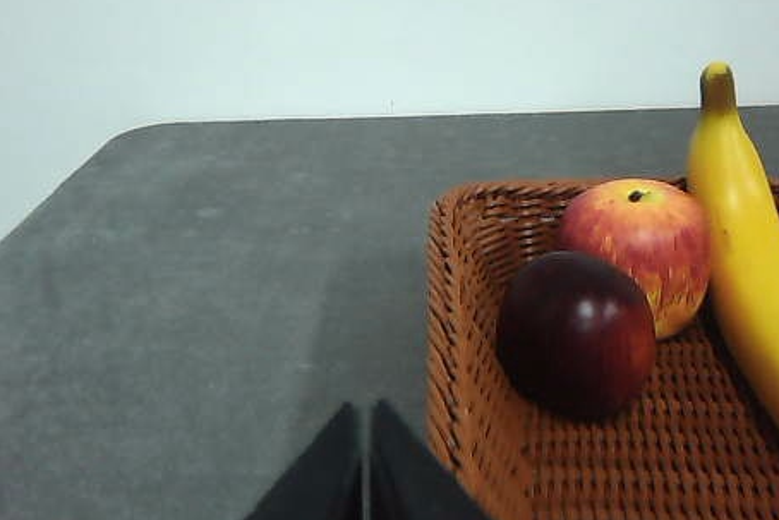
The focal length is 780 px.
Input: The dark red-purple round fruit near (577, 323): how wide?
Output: 0.062 meters
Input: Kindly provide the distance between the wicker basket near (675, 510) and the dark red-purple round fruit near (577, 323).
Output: 0.074 meters
